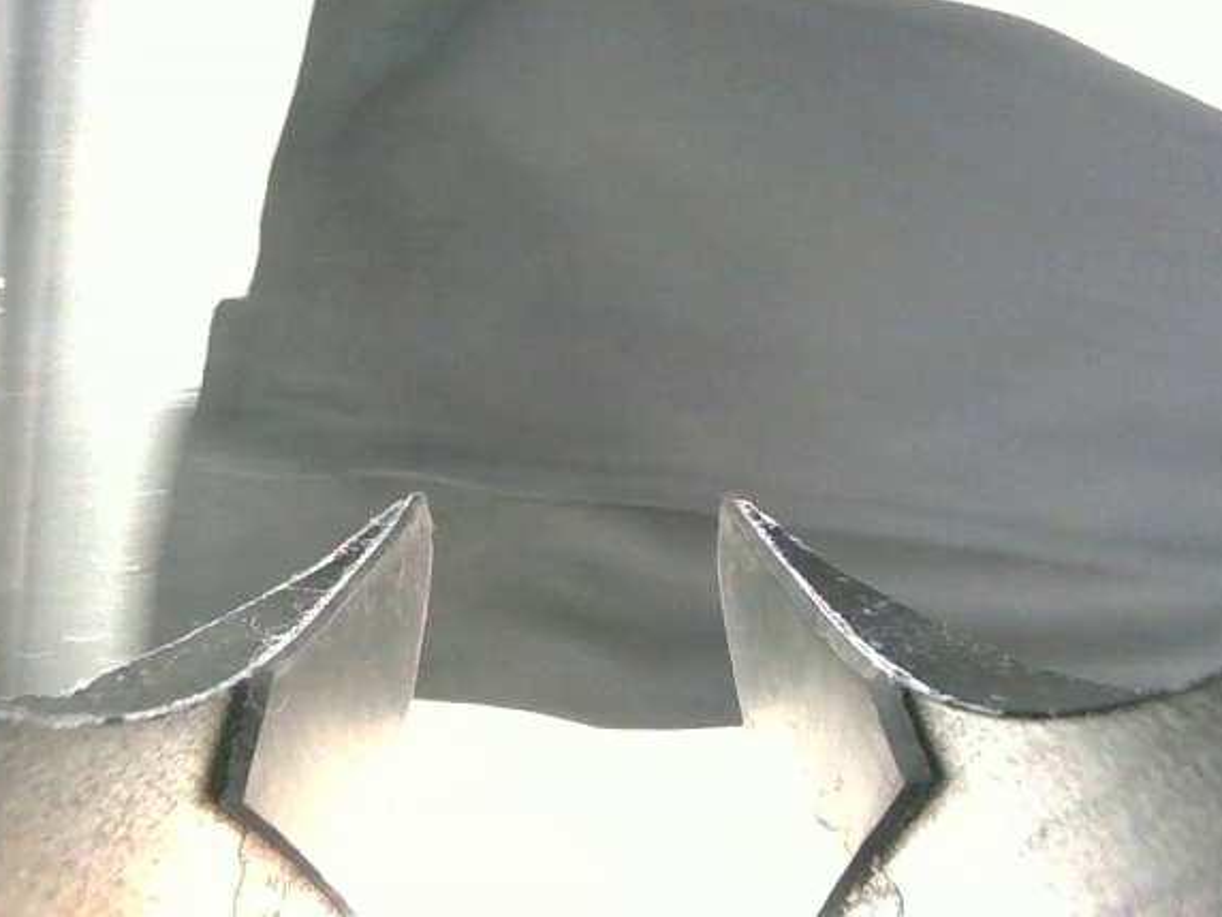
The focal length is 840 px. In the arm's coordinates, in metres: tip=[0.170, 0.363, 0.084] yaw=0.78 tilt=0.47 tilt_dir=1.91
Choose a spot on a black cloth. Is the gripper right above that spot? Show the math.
Black cloth: at (656, 221)
Spot straight below the gripper: (514, 368)
Error right in the image ≈ 0.036 m
Error up in the image ≈ 0.036 m
Image right, in the arm's axes = (cos(yaw), sin(yaw)) = (cos(0.78), sin(0.78)) = (0.711, 0.703)
Image up, in the arm's axes = (-sin(yaw), cos(yaw)) = (-0.703, 0.711)
Move = error right * image right + error up * image up = 0.036 * (0.711, 0.703) + 0.036 * (-0.703, 0.711) = (0.000, 0.051) m
Goal = tip + move = (0.170, 0.363) + (0.000, 0.051) = (0.170, 0.414) m
Distance to move = sqrt(0.000^2 + 0.051^2) = 0.051 m
Lined up (within 0.02 m)? 0.051 >= 0.02, so no
